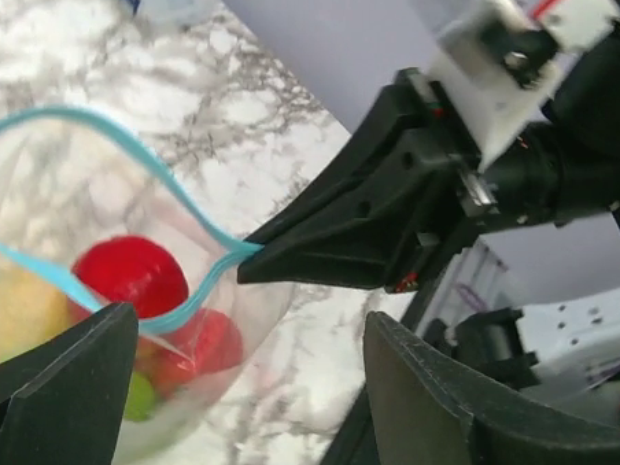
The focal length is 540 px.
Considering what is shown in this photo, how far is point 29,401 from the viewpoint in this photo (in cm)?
8.1

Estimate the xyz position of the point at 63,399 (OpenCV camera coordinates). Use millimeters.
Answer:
(-46, 31, 95)

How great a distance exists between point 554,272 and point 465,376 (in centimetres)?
81.8

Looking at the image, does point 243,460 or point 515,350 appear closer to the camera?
point 243,460

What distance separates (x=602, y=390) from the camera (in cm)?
82.8

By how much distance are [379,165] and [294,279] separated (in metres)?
0.078

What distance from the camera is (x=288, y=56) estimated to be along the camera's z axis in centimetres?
84.1

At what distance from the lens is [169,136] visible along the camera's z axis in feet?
2.013

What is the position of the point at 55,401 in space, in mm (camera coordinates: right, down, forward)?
(-46, 30, 92)

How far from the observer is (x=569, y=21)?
0.192m

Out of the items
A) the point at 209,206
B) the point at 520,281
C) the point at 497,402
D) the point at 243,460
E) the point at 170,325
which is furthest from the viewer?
the point at 520,281

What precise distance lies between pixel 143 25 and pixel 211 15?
0.438 ft

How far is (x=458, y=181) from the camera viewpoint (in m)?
0.236

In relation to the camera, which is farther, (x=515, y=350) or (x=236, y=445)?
(x=515, y=350)

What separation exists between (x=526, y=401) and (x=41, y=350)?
91 millimetres

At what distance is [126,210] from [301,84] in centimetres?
39.3

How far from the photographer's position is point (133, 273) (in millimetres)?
299

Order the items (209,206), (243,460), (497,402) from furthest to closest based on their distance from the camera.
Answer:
(209,206)
(243,460)
(497,402)

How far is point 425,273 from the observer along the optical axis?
28.0cm

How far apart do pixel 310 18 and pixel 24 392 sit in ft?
2.606

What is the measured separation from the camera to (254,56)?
0.790 m

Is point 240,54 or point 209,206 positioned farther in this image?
point 240,54

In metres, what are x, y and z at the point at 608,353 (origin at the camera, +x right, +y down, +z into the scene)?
(0.273, 0.111, 0.506)
